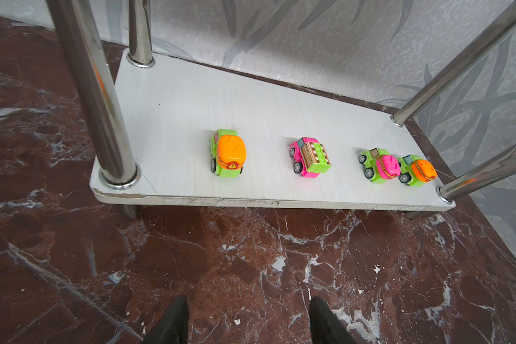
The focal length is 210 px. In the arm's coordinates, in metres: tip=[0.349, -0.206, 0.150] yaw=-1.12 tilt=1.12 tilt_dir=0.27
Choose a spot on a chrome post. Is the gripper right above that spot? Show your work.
Chrome post: pixel (69, 11)
Going straight down, the gripper lands at: (198, 333)
Offset right in the picture ≈ -0.090 m
Offset up in the picture ≈ 0.087 m
Picture right, in the arm's axes = (cos(yaw), sin(yaw)) = (cos(-1.12), sin(-1.12)) = (0.436, -0.900)
Picture up, in the arm's axes = (-sin(yaw), cos(yaw)) = (0.900, 0.436)
Move = offset right × picture right + offset up × picture up = -0.090 × (0.436, -0.900) + 0.087 × (0.900, 0.436) = (0.039, 0.119) m
Goal = tip + move = (0.349, -0.206) + (0.039, 0.119) = (0.388, -0.087) m
Length of the move = √(0.039² + 0.119²) = 0.125 m
Lined up (within 0.02 m)? 0.125 ≥ 0.02, so no
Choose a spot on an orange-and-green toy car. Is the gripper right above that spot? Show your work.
Orange-and-green toy car: pixel (418, 172)
Going straight down, the gripper lands at: (198, 333)
Offset right in the picture ≈ 0.272 m
Offset up in the picture ≈ 0.177 m
Picture right, in the arm's axes = (cos(yaw), sin(yaw)) = (cos(-1.12), sin(-1.12)) = (0.436, -0.900)
Picture up, in the arm's axes = (-sin(yaw), cos(yaw)) = (0.900, 0.436)
Move = offset right × picture right + offset up × picture up = 0.272 × (0.436, -0.900) + 0.177 × (0.900, 0.436) = (0.278, -0.168) m
Goal = tip + move = (0.349, -0.206) + (0.278, -0.168) = (0.627, -0.374) m
Length of the move = √(0.278² + (-0.168)²) = 0.325 m
Lined up (within 0.02 m)? 0.325 ≥ 0.02, so no
